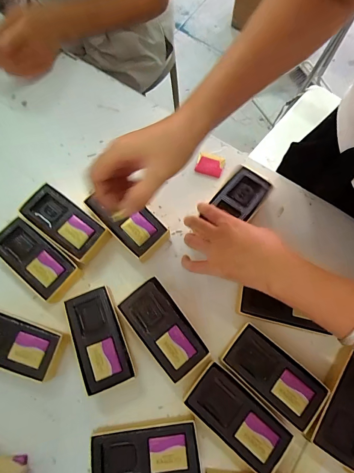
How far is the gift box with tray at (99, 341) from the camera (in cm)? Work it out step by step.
Edges: (85, 292), (113, 387)
Real size ≈ 12.0 cm
Apparent size = sqrt((113 - 85)^2 + (387 - 292)^2) = 99 px
Focal length ≈ 300 px
Depth = focal length * real size / apparent size = 300 * 12.0 / 99 = 36.4 cm
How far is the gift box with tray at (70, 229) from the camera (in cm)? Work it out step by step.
Edges: (31, 195), (97, 250)
Real size ≈ 11.8 cm
Apparent size = sqrt((97 - 31)^2 + (250 - 195)^2) = 86 px
Depth = focal length * real size / apparent size = 300 * 11.8 / 86 = 41.2 cm
